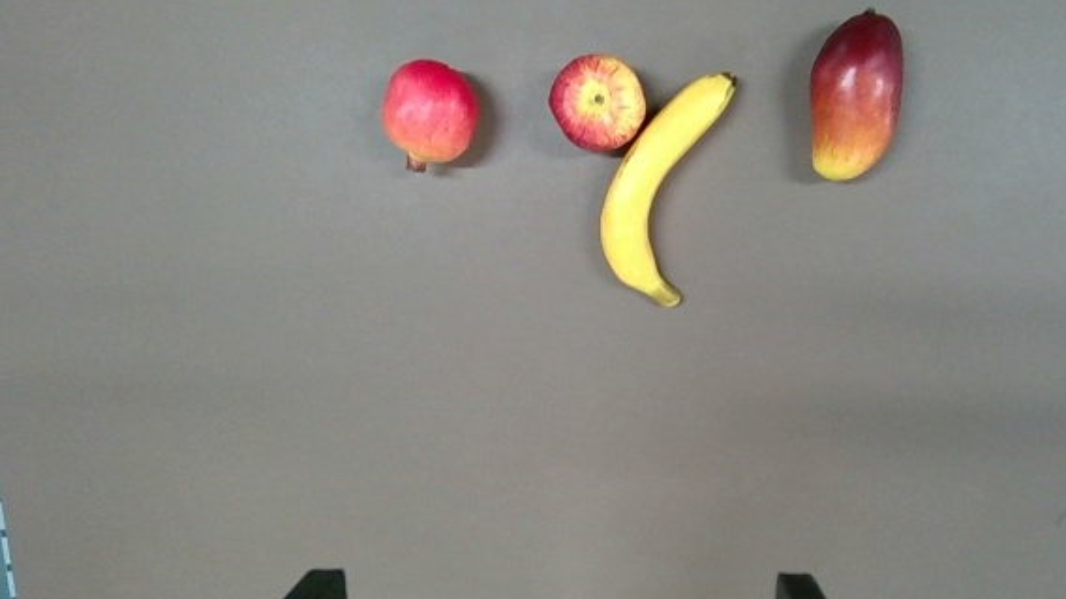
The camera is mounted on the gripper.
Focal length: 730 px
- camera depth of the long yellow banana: 568 mm
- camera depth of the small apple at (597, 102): 546 mm
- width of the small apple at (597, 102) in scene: 69 mm
